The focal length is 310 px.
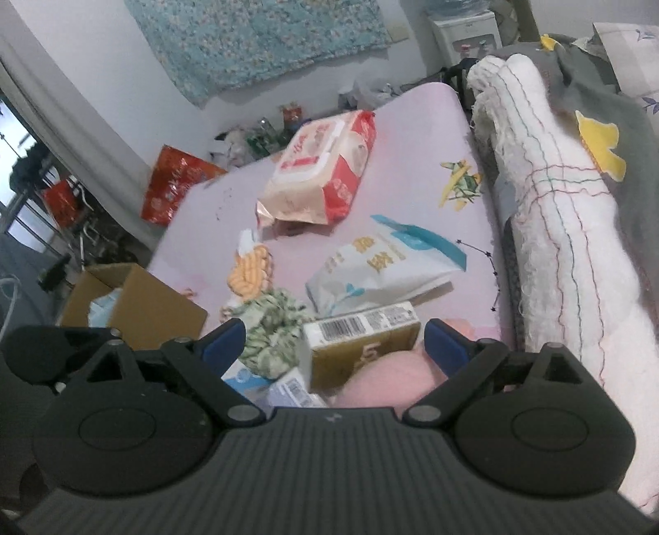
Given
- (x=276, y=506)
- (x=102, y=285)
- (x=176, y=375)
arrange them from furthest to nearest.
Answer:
(x=102, y=285)
(x=176, y=375)
(x=276, y=506)

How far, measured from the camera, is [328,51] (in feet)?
3.914

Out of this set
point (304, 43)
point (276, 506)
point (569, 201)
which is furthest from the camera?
point (304, 43)

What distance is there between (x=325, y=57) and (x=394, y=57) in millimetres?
323

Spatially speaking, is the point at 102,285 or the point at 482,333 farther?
the point at 102,285

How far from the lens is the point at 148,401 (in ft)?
0.178

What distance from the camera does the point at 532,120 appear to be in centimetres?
20.6

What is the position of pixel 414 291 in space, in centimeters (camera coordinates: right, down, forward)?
(5.9, 2.3, 22.6)

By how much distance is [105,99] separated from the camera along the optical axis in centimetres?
119.7

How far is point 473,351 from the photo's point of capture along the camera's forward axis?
8.9 centimetres

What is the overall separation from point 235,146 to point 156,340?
160.4cm

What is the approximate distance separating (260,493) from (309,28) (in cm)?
153.6

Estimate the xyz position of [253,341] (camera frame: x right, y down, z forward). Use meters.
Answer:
(-0.067, 0.066, 0.238)

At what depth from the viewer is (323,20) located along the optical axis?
1069mm

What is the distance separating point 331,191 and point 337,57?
1.252 m

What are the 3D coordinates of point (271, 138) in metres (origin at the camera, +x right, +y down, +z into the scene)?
(-0.367, -0.705, 1.638)

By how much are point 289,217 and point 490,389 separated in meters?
0.330

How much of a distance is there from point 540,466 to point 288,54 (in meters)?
1.589

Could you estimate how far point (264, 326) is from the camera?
244mm

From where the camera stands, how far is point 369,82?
1.305 meters

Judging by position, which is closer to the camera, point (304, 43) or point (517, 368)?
point (517, 368)

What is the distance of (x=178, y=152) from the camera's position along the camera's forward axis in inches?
61.45
